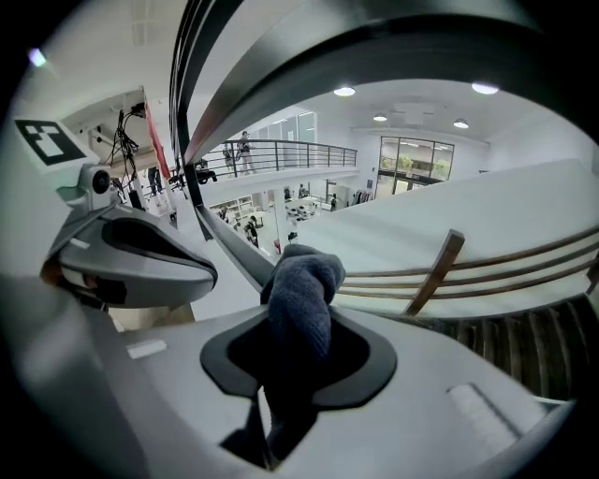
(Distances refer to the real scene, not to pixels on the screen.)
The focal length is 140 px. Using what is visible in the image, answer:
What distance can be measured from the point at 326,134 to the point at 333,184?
368.5 cm

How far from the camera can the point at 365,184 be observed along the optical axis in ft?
22.394

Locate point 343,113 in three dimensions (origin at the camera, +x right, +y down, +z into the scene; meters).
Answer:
(1.734, -5.146, 4.728)

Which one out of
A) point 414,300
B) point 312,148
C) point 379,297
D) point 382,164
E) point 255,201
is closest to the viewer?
point 414,300

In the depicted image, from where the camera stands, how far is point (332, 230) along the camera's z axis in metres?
1.959

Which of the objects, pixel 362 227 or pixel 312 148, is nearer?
pixel 362 227

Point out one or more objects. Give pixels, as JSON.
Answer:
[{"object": "cloth", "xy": [304, 285]}, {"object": "bar", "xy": [229, 247]}]

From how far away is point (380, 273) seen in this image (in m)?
1.596

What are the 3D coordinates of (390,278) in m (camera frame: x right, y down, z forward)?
(1.060, 0.515, 1.504)

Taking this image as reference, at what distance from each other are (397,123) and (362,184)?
3.400 metres

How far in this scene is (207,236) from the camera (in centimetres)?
51.8

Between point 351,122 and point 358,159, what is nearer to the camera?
point 351,122

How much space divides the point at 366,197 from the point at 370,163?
5.819ft

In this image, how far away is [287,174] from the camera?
3732mm

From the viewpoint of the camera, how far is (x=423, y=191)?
101.7 centimetres

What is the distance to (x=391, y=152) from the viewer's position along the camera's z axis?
18.054ft

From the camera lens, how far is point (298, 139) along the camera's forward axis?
198.71 inches

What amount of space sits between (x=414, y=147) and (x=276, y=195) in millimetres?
6419
